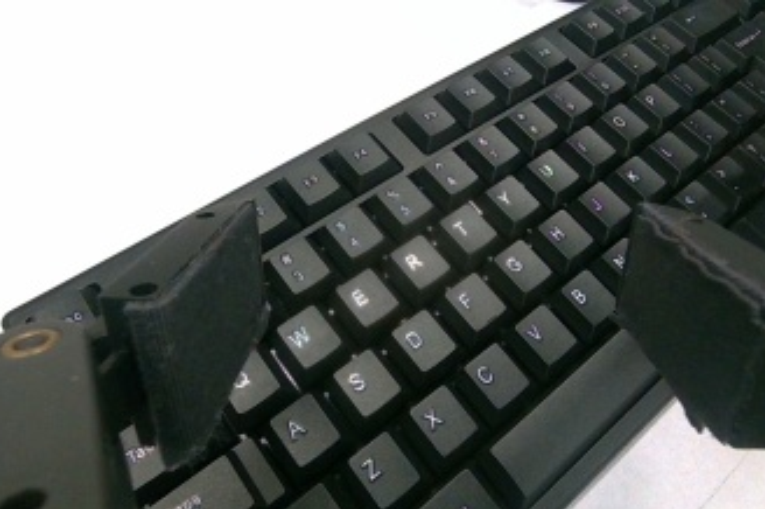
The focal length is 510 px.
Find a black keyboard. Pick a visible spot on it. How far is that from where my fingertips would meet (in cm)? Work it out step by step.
Where the fingertips would meet: pixel (430, 258), depth ~ 10.8 cm
Black keyboard: pixel (446, 391), depth ~ 13.1 cm
Ahead = object depth - fingertip depth = 13.1 - 10.8 = 2.3 cm
Right of the fingertips ~ 0.5 cm
Down from the fingertips ~ 3.3 cm
Total distance = sqrt(ahead**2 + right**2 + down**2) = sqrt(2.3**2 + 0.5**2 + 3.3**2) = 4.1 cm
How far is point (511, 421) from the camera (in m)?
0.14
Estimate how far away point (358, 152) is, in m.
0.16
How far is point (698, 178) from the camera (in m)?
0.17
